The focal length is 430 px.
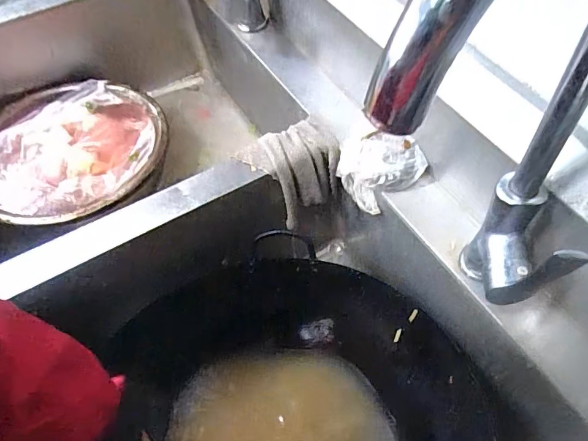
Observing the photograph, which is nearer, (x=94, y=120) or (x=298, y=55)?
(x=298, y=55)

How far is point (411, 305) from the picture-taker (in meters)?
0.56

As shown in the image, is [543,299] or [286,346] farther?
[286,346]

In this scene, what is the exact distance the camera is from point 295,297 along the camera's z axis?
2.029 feet

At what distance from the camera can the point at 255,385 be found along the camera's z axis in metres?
0.60

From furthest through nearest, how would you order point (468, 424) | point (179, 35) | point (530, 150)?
point (179, 35) → point (468, 424) → point (530, 150)

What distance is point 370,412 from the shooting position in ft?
1.84

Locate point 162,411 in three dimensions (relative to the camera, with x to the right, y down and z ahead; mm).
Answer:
(-178, 265, 584)

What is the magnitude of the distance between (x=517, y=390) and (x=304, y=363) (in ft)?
0.95

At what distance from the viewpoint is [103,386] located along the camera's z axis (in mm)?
397

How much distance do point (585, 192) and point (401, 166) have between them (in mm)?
222

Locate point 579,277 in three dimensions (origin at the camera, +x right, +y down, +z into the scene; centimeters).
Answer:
(28.1, 5.6, 38.5)

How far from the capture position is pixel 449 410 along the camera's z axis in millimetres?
504

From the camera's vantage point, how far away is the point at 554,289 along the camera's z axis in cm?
42.0

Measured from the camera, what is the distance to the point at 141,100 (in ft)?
3.00

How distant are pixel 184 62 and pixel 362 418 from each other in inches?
35.46

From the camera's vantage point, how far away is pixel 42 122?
35.70 inches

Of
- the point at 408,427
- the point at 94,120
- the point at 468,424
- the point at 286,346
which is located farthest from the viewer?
the point at 94,120

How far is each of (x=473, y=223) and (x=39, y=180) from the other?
73.0cm

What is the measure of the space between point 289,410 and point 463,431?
0.786ft

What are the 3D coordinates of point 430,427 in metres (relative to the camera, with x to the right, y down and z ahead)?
(0.179, 0.272, 0.512)

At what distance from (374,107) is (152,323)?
524mm
